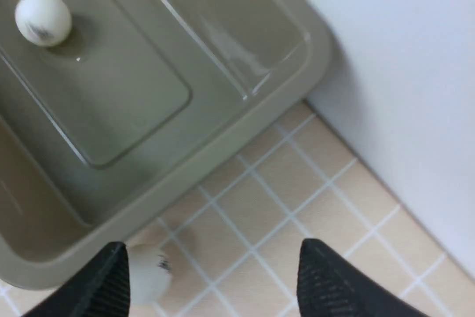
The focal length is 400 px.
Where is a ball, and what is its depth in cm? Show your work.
Pixel: (44, 18)
Edges: (16, 23), (71, 23)
Size in pixels = 71 − 16 = 55 px
Real size ≈ 4.1 cm
Distance from the camera = focal length × real size / size in pixels = 400 × 4.1 / 55 = 29.8 cm
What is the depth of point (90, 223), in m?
0.29
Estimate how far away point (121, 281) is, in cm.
10.6
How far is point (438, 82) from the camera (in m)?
0.20
